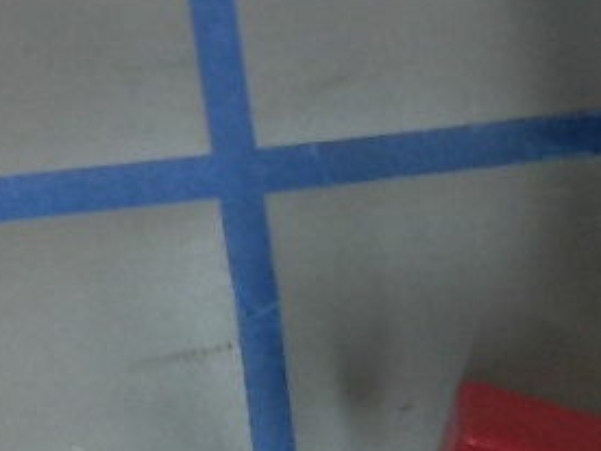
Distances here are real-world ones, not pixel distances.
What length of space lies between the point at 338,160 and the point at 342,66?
0.018 meters

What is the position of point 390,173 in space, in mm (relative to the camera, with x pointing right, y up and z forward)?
(18, 11, 205)

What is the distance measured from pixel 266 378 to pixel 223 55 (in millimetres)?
66

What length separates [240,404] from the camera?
0.212 meters

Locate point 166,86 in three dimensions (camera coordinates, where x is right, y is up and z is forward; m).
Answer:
(-0.026, 0.027, 0.208)

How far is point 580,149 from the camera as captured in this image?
0.659ft

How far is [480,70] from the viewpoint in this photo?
7.94 inches

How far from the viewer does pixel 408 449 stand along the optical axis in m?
0.210

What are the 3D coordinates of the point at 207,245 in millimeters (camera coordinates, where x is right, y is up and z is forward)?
(-18, -4, 210)

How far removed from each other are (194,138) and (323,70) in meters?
0.029

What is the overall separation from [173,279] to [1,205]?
37 millimetres

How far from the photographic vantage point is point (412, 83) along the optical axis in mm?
203

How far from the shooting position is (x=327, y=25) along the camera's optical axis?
204mm

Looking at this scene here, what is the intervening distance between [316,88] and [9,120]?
0.199 ft

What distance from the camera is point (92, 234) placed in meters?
0.212

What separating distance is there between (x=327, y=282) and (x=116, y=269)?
4.3 centimetres

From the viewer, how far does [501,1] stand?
20.0cm

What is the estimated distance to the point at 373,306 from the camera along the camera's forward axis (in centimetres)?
20.8
